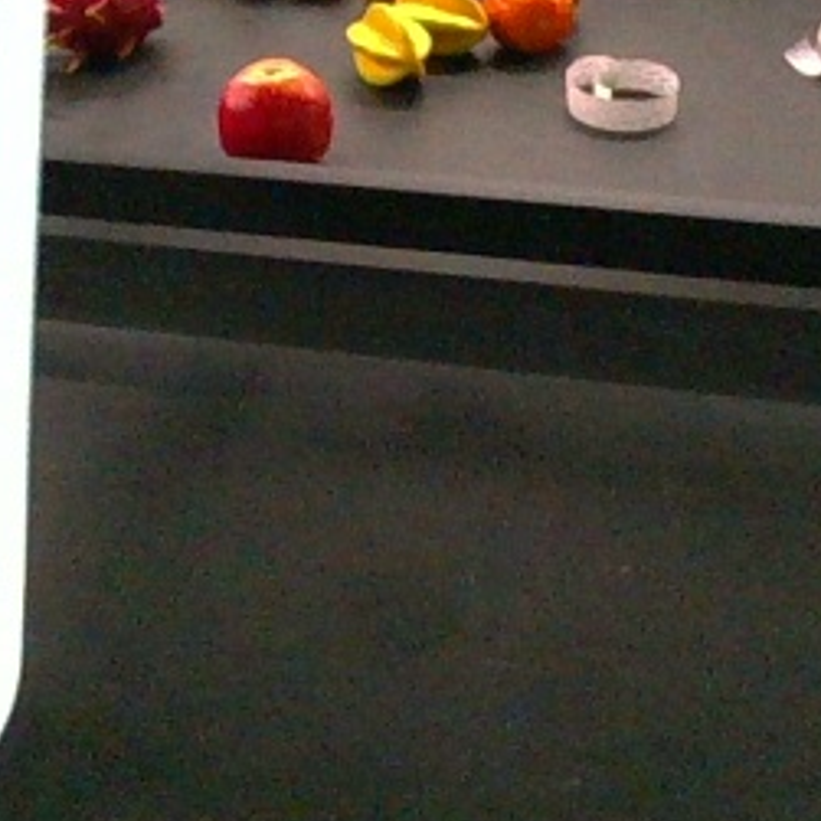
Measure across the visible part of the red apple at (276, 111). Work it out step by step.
True size ≈ 9.0 cm
Edge pixels: (220, 111), (331, 111)
Size in the image = 331 - 220 = 111 px
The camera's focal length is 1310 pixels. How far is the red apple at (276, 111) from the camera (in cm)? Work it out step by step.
Depth = focal length × true size / size in the image = 1310 × 9.0 / 111 = 106.2 cm
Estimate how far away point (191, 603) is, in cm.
67.0
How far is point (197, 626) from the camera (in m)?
0.658
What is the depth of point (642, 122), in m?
1.134
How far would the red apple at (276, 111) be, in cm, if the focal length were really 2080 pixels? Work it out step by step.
Depth = focal length × true size / size in the image = 2080 × 9.0 / 111 = 168.6 cm
